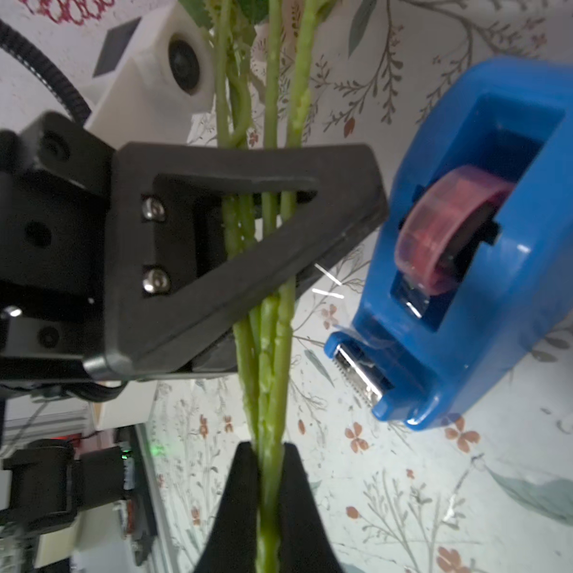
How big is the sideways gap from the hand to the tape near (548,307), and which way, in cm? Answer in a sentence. With respect to the gripper tips, the lateral displacement of the tape near (548,307) is 8.4 centimetres right.
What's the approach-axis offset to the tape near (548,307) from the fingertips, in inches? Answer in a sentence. Projected onto the approach axis, the distance from the fingertips to the tape near (548,307) comes to 0.9 inches.
